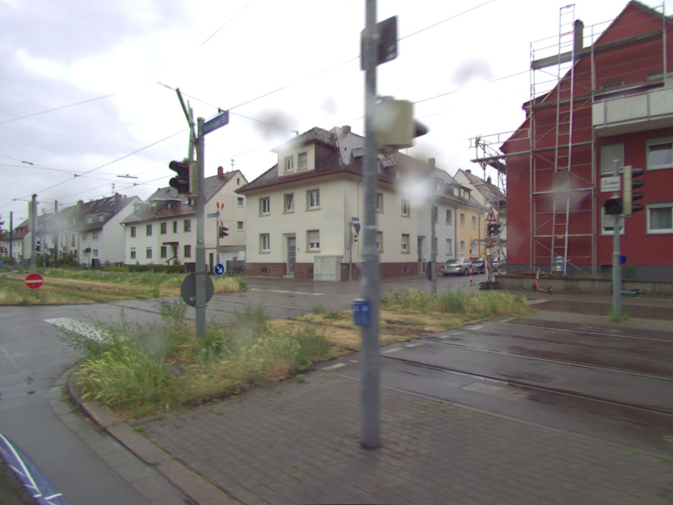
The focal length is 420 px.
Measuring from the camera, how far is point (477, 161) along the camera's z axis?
69.8ft

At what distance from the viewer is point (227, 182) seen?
159ft

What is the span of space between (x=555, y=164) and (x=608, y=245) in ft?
14.4

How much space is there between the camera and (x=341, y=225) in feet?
88.2

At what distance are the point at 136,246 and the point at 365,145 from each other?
59505mm

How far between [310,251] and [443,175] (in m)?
26.0

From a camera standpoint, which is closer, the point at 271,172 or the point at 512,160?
the point at 512,160

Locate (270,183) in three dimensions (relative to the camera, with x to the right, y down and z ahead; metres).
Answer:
(-4.93, -5.07, 31.68)

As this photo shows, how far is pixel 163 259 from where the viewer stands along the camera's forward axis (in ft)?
169

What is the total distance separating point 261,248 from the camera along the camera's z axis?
33.0m

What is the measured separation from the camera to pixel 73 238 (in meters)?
74.4

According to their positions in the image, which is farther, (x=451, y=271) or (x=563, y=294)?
(x=451, y=271)

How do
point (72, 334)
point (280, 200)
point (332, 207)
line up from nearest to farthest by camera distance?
1. point (72, 334)
2. point (332, 207)
3. point (280, 200)

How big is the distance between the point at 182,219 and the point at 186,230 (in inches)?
49.9

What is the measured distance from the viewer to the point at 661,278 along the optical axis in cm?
1726

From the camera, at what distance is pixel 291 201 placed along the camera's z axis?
3094 centimetres

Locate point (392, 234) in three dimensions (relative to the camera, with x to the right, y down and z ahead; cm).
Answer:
(425, -132, 3149)

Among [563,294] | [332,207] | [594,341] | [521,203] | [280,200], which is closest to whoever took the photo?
[563,294]

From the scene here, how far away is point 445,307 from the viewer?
11307 millimetres

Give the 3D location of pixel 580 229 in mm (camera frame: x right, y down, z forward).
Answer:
(11354, -1058, 19111)

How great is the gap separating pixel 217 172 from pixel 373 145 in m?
50.1

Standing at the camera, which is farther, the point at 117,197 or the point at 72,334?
the point at 117,197

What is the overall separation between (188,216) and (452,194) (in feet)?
92.1
